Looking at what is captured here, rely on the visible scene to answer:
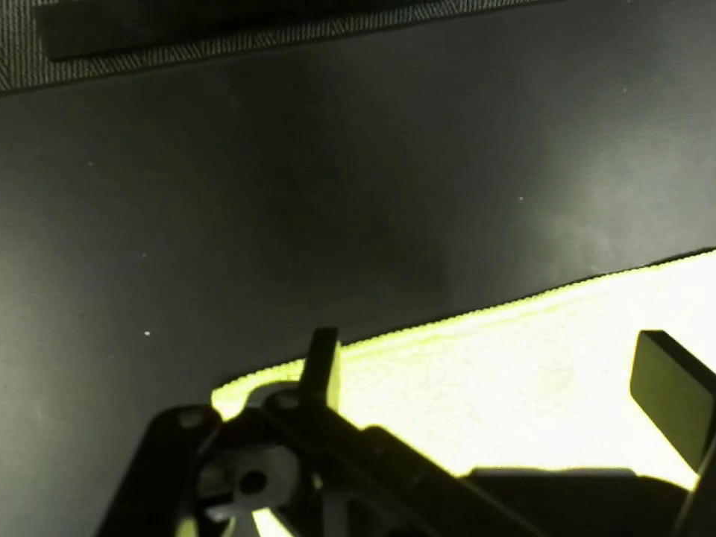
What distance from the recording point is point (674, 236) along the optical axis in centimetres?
22.0

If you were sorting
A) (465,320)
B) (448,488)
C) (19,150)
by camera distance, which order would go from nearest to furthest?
(448,488) → (19,150) → (465,320)

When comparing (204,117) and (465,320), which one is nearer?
(204,117)

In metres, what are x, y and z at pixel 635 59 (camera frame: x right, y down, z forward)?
(0.104, -0.079, 0.201)

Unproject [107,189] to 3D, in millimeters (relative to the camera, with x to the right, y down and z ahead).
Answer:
(-84, -26, 188)

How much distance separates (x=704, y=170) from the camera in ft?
0.708

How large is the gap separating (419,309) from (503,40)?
0.337 feet

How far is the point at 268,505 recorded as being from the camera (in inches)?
4.58

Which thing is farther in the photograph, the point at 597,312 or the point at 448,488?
the point at 597,312

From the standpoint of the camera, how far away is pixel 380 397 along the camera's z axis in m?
0.216

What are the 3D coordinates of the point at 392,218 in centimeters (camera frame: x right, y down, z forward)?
(1.3, -1.8, 20.3)

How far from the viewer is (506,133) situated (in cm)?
20.2

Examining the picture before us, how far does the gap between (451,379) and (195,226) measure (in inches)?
4.53

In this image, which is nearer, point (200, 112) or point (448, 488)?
point (448, 488)

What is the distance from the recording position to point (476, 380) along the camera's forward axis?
22.2cm

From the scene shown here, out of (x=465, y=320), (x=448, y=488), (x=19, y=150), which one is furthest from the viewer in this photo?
(x=465, y=320)

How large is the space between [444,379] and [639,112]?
129 mm

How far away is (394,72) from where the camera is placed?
7.51 inches

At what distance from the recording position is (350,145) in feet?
0.639

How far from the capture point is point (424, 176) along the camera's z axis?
0.659 feet

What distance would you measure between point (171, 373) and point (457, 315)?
0.110 m

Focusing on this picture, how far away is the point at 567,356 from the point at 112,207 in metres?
0.183

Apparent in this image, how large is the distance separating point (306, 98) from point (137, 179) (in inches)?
2.48
